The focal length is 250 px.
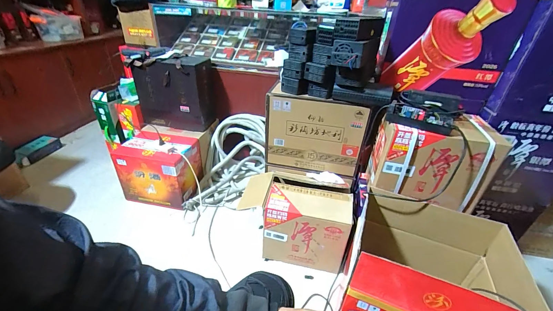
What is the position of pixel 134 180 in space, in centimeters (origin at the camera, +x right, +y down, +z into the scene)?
(-67.4, 12.1, 119.9)

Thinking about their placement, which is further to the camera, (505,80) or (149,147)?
(149,147)

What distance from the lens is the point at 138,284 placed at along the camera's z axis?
318 mm

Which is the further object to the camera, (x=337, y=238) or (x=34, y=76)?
(x=34, y=76)

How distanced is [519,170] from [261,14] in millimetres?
1423

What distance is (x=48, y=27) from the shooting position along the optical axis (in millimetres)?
1576

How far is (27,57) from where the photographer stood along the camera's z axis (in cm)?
154.8

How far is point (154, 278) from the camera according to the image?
345 mm

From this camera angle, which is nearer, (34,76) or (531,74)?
(531,74)

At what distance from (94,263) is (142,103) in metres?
1.23

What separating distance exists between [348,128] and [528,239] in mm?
932

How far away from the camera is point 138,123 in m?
1.33

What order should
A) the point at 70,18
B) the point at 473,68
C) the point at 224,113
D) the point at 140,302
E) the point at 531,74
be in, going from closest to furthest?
the point at 140,302
the point at 531,74
the point at 473,68
the point at 224,113
the point at 70,18

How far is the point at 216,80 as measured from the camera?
1.38 m

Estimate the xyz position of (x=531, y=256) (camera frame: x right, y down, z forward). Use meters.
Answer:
(1.099, 0.433, 1.084)

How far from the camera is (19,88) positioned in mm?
1524

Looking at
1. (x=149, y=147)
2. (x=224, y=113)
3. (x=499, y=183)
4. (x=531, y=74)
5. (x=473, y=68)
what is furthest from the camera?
(x=224, y=113)

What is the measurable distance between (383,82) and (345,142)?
25.1 cm

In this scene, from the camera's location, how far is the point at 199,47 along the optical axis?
136.1 centimetres

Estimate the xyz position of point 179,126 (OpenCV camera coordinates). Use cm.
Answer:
(-52.8, -15.6, 136.5)

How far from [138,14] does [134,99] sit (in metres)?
0.42

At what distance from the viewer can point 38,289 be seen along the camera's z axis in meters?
0.23

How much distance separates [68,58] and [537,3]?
231.8cm
